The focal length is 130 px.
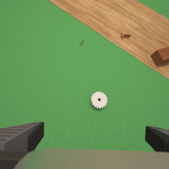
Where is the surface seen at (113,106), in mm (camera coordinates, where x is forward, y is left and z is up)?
(410, -90, -67)

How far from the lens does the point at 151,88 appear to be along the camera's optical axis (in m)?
0.452

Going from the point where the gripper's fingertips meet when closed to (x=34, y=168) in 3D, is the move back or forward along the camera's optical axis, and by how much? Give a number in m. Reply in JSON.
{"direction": "back", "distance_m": 0.074}

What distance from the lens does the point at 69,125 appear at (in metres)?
0.372

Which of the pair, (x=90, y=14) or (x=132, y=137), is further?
(x=90, y=14)

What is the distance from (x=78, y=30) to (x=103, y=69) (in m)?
0.176

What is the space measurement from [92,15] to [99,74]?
0.255 m

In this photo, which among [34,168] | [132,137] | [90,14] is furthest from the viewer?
[90,14]

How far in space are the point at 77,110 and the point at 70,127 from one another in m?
0.052

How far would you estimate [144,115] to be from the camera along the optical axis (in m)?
0.414

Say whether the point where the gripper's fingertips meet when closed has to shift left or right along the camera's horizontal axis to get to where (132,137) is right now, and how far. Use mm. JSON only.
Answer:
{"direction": "right", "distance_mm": 128}

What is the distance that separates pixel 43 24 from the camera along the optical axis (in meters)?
0.478

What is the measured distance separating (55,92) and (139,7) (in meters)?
0.515

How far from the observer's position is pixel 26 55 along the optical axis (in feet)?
1.396

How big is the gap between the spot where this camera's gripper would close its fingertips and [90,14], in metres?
0.518

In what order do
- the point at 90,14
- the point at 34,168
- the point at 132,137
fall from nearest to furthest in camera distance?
the point at 34,168 → the point at 132,137 → the point at 90,14

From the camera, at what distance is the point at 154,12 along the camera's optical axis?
58.5 centimetres

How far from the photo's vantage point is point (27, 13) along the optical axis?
484 mm

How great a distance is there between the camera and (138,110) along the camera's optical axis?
0.417m

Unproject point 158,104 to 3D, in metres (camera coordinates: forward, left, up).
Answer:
(0.434, -0.237, -0.065)

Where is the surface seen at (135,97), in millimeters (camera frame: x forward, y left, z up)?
(432, -164, -40)

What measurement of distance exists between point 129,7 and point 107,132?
20.25 inches

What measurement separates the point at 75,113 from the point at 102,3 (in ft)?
1.530

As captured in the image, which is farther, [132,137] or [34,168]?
[132,137]

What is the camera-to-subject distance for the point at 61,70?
426 mm
